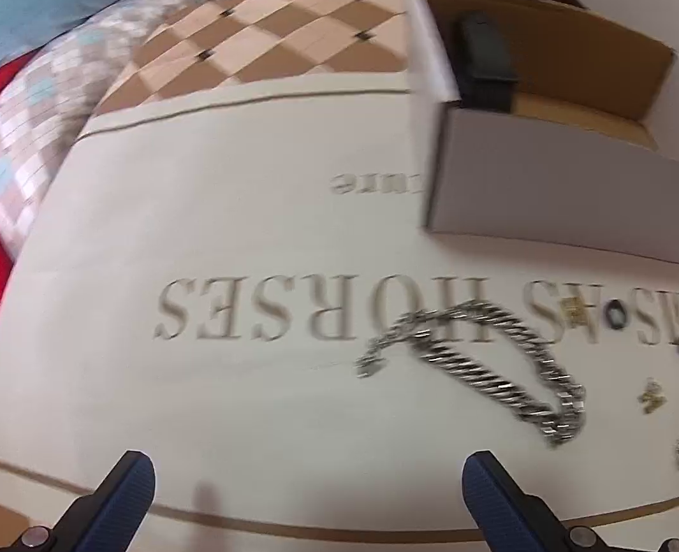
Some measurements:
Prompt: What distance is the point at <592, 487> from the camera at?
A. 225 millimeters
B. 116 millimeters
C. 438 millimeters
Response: B.

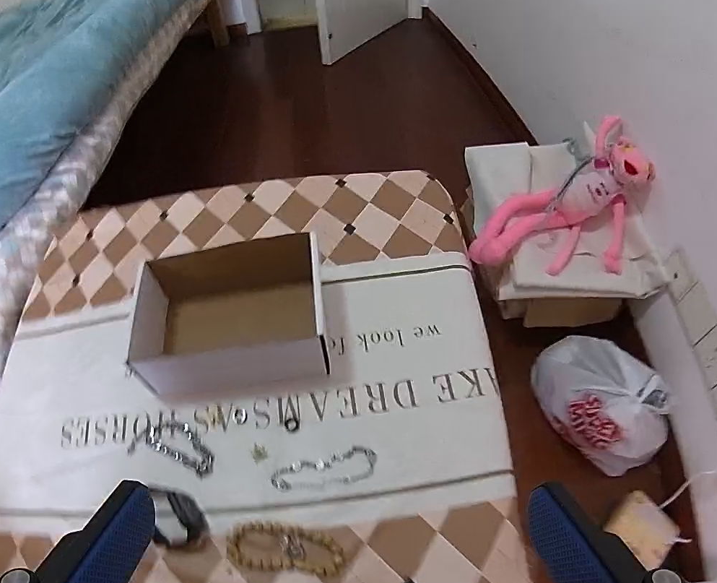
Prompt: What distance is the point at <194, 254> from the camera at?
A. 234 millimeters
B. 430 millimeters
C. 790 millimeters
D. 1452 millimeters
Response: B.

